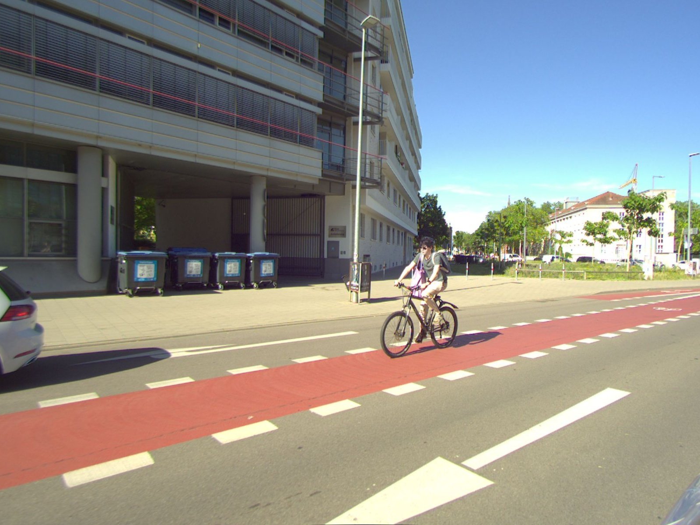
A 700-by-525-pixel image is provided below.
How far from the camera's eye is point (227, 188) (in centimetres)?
2167

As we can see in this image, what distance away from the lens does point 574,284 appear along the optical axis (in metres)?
21.9

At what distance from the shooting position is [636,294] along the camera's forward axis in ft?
59.3

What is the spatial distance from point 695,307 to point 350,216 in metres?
14.9

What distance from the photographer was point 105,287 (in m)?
13.4

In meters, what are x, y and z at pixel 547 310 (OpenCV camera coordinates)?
(5.80, 1.36, 12.55)

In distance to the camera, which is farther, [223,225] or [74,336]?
[223,225]

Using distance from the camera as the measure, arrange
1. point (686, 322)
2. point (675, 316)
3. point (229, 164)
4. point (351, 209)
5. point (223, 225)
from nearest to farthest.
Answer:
point (686, 322) → point (675, 316) → point (229, 164) → point (351, 209) → point (223, 225)

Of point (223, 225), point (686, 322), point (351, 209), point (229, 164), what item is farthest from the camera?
point (223, 225)

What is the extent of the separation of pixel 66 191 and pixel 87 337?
7616 millimetres

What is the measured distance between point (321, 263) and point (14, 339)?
1839cm

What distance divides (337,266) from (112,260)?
36.4ft

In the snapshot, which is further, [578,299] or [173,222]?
[173,222]

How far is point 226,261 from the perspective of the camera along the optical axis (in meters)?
15.8

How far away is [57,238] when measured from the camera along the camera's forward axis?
13.4 m

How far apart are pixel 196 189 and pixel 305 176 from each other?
23.0ft

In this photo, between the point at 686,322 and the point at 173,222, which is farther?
the point at 173,222

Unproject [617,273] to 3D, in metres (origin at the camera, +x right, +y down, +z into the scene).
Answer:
(17.81, 0.70, 28.23)

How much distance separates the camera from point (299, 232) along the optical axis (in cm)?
2375

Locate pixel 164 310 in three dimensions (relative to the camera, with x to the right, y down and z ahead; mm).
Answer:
(-4551, 1143, 10885)

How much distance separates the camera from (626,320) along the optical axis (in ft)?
34.8

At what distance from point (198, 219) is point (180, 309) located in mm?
15849

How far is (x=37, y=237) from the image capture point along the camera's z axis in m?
13.1
